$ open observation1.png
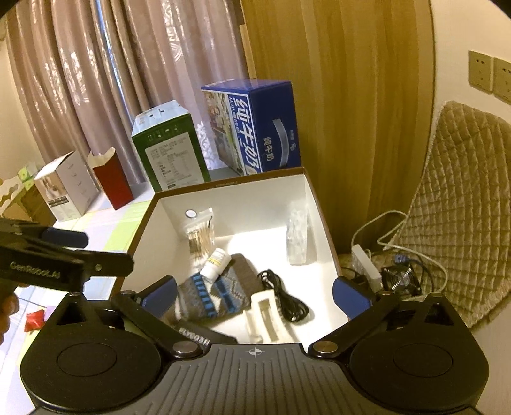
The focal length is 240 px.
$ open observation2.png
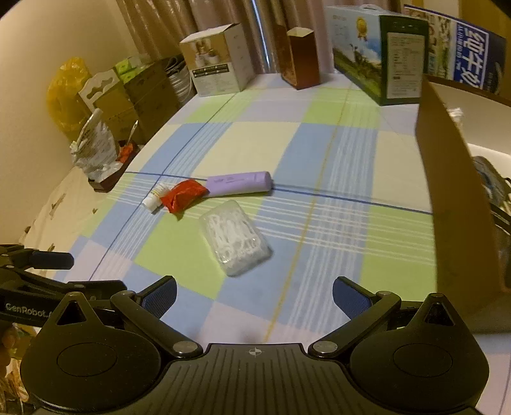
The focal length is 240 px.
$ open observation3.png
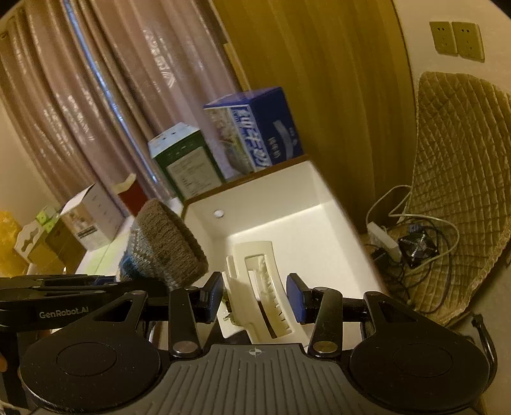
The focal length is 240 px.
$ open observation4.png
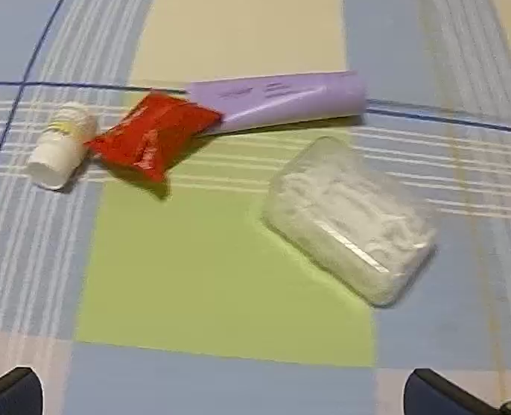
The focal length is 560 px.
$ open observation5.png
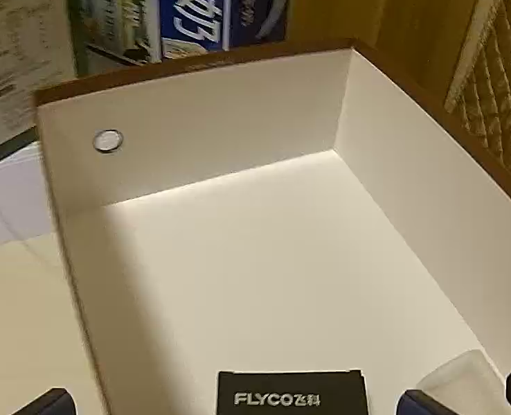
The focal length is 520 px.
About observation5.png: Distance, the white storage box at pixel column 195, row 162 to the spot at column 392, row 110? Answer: 15.6 cm.
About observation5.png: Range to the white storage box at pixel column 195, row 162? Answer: 40.6 cm.
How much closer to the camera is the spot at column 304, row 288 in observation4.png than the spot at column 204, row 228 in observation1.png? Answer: 10.3 cm.
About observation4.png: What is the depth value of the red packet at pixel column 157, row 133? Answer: 29.8 cm.
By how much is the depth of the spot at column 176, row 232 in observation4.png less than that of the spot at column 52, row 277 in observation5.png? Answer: 5.6 cm.
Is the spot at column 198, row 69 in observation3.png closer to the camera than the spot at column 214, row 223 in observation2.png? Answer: No.
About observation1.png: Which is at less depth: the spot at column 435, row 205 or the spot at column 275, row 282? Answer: The spot at column 275, row 282.
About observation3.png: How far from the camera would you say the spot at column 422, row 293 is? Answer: 54.2 cm.
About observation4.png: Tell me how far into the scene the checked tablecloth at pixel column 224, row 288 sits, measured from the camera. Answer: 27.8 cm.
